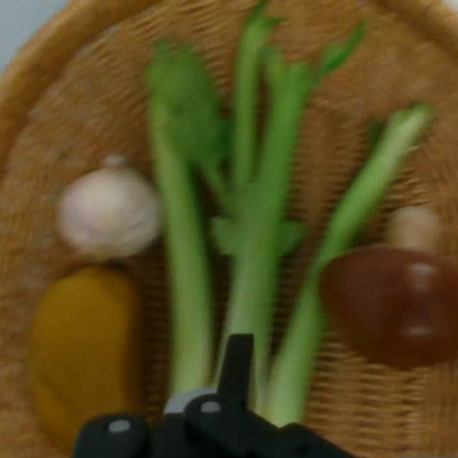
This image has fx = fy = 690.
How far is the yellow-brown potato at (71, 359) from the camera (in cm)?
32.0
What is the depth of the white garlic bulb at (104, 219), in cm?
33.5
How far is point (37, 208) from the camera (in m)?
0.350
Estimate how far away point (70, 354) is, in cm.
32.3
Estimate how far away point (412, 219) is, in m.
0.326
